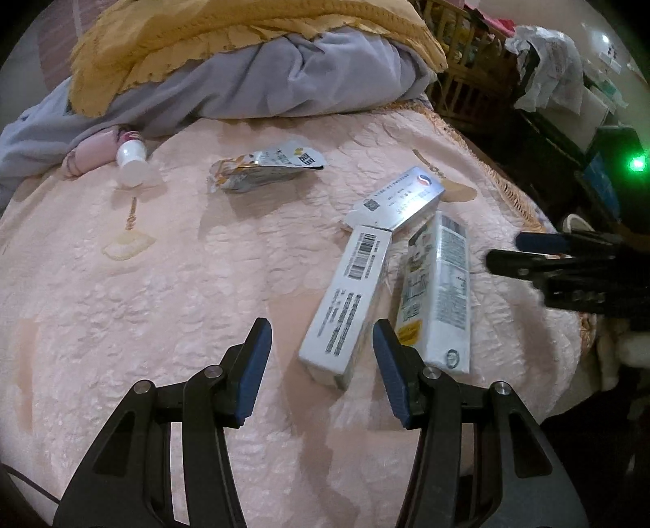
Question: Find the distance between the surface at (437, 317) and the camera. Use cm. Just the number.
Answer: 12.8

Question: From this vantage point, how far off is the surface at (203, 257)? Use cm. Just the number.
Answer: 21.4

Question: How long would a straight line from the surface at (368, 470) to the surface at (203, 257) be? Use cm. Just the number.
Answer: 21.9

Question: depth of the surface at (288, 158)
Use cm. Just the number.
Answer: 27.1

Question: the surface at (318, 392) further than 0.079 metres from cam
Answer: Yes.

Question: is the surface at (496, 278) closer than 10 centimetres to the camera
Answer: No.

